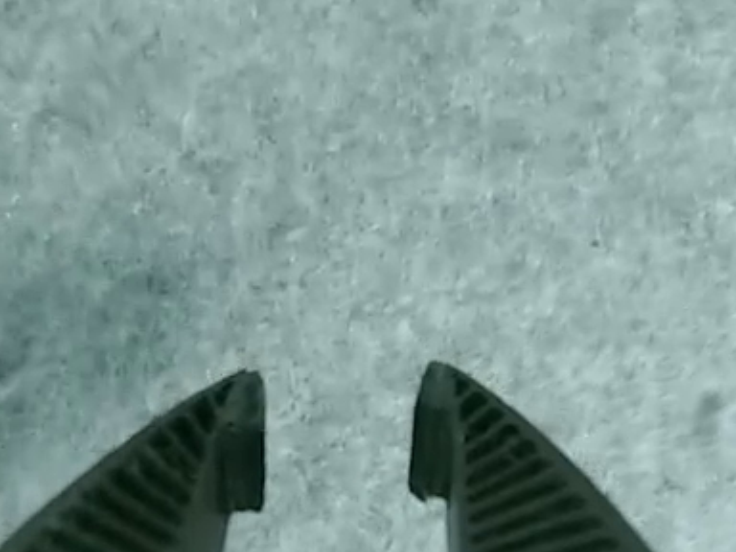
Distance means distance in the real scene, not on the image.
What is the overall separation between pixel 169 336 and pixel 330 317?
0.033 metres

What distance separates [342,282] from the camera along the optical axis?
0.177 m

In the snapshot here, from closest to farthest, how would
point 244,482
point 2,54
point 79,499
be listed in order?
point 79,499 < point 244,482 < point 2,54

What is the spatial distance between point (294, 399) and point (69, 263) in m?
0.053

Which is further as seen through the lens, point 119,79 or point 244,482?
point 119,79

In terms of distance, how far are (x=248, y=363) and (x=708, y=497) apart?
0.329ft

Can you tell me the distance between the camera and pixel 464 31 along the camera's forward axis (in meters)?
0.181

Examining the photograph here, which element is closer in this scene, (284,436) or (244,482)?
(244,482)

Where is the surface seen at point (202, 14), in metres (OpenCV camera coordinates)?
(-0.034, -0.054, 0.175)

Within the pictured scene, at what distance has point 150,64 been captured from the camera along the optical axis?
0.174 m

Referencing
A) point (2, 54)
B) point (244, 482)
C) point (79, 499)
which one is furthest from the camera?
point (2, 54)

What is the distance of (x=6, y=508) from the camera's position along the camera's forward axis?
0.171 metres

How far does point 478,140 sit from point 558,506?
98mm

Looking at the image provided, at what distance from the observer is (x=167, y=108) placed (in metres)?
0.174

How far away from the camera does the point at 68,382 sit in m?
0.172

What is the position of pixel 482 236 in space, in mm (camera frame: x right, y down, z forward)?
(24, -8, 181)

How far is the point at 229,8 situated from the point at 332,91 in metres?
0.028

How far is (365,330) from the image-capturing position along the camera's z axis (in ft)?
0.585

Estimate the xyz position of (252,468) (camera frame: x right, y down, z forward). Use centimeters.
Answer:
(-1.6, 2.6, 11.9)

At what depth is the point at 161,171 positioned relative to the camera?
17.4cm

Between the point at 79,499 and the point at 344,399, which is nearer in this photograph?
the point at 79,499

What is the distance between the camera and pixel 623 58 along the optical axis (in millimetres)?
185

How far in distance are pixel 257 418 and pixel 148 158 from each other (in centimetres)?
7.6
